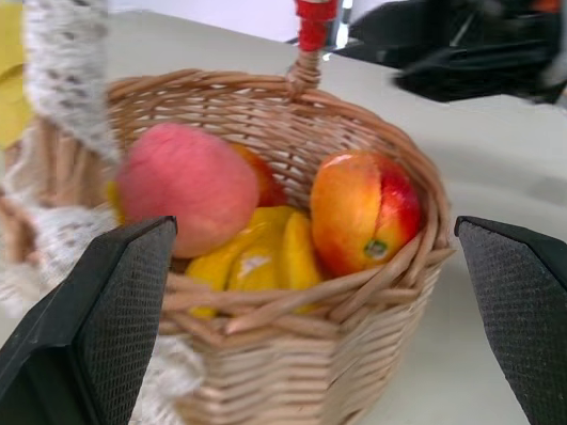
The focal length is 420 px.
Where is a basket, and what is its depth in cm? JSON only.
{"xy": [292, 379], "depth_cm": 14.2}
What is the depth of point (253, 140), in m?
0.294
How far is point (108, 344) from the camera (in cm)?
6.7
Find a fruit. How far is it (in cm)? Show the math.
Location: (365, 206)
Edge pixels: (312, 222), (415, 192)
Size in the image = sqrt((415 - 312)**2 + (222 - 192)**2) = 107 px
Real size ~ 4.9 cm
Distance from the camera = focal length * real size / size in the image = 420 * 4.9 / 107 = 19.2 cm
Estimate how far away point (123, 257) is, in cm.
7.4
